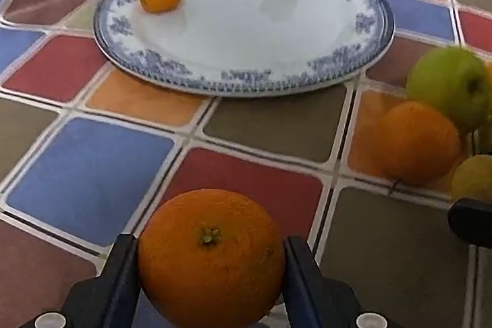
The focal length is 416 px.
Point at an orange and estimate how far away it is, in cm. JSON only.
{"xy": [210, 260], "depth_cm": 9.1}
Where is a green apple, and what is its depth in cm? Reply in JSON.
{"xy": [450, 84], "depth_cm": 18.0}
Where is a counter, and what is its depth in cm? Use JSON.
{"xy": [94, 168], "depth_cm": 20.6}
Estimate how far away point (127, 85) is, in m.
0.252
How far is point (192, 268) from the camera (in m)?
0.090
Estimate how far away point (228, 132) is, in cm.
21.8
